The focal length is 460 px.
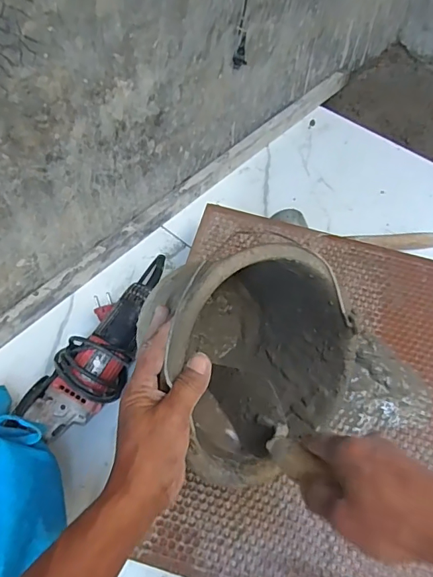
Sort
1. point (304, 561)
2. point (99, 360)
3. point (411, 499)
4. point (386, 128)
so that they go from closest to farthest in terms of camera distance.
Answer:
point (411, 499) → point (304, 561) → point (99, 360) → point (386, 128)

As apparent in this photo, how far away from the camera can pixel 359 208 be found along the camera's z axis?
867 millimetres

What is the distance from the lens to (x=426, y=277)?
0.69 m

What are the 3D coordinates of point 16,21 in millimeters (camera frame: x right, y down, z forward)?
(-207, -276, 475)

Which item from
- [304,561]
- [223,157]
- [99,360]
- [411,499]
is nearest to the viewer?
[411,499]

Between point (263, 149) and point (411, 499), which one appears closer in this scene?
point (411, 499)

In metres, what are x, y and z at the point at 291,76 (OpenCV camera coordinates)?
(0.155, -0.438, 0.946)

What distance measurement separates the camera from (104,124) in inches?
25.26

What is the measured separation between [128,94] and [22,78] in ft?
0.54

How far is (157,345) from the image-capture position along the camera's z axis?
0.37 metres

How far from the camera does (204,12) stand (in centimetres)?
66.2

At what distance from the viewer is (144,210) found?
0.82 metres

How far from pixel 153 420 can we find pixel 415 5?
124.5 cm

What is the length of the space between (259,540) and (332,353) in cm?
23.4

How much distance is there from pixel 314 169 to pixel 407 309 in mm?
380

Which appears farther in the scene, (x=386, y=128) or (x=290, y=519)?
(x=386, y=128)

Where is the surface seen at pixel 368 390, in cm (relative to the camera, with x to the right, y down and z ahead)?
(20.0, 13.5, 60.4)

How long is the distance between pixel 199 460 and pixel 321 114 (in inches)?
34.55

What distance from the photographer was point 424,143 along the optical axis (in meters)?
1.04

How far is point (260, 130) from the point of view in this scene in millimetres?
948

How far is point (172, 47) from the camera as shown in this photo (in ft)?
2.15

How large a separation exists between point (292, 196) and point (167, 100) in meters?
0.30

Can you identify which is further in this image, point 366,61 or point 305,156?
point 366,61
